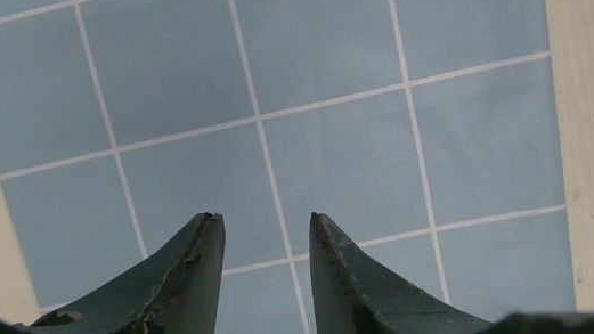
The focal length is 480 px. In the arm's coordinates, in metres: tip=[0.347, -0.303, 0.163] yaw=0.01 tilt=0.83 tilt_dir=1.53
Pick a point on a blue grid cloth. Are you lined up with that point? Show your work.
Blue grid cloth: pixel (257, 55)
Going straight down, the gripper lands at: (269, 166)
Gap right in the picture ≈ -0.006 m
Gap up in the picture ≈ 0.062 m
Picture right, in the arm's axes = (cos(yaw), sin(yaw)) = (cos(0.01), sin(0.01)) = (1.000, 0.010)
Picture up, in the arm's axes = (-sin(yaw), cos(yaw)) = (-0.010, 1.000)
Move = gap right × picture right + gap up × picture up = -0.006 × (1.000, 0.010) + 0.062 × (-0.010, 1.000) = (-0.007, 0.062) m
Target = tip + move = (0.347, -0.303) + (-0.007, 0.062) = (0.340, -0.241) m
Distance to move = √((-0.007)² + 0.062²) = 0.062 m
Lined up (within 0.02 m)? 0.062 ≥ 0.02, so no
